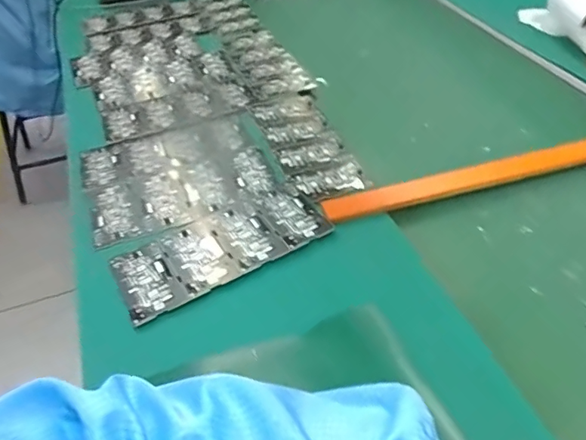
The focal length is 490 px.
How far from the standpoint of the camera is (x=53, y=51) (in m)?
1.372

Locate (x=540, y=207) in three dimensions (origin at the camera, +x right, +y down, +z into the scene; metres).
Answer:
(0.287, -0.014, 0.570)

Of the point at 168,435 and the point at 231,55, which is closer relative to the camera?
the point at 168,435

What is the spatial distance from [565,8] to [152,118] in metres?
0.707

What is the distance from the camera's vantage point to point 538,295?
48.1cm

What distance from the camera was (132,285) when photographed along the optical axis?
500 mm

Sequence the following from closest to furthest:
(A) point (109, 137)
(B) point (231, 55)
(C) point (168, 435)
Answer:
(C) point (168, 435) → (A) point (109, 137) → (B) point (231, 55)

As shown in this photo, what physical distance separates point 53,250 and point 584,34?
4.993ft

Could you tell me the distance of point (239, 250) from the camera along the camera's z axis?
525 mm

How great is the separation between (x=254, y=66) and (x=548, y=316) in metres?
0.589

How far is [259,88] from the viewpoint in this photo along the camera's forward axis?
768mm

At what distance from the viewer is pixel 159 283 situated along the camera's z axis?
503 millimetres

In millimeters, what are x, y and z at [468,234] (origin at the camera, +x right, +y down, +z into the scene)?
(194, 16, 543)

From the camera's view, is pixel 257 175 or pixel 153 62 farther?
pixel 153 62

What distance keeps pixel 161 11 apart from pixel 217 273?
0.827 metres

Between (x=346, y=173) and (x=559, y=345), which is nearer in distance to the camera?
(x=559, y=345)

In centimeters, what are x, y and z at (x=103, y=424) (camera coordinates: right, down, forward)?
(-11.4, 12.3, 29.7)

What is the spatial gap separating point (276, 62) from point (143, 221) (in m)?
0.404

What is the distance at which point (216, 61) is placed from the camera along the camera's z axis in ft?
2.782

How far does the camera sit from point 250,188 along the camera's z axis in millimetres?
600

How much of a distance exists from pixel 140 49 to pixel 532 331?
79.1cm

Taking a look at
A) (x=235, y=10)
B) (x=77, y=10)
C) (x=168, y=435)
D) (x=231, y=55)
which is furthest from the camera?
(x=77, y=10)

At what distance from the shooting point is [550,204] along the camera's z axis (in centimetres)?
57.3
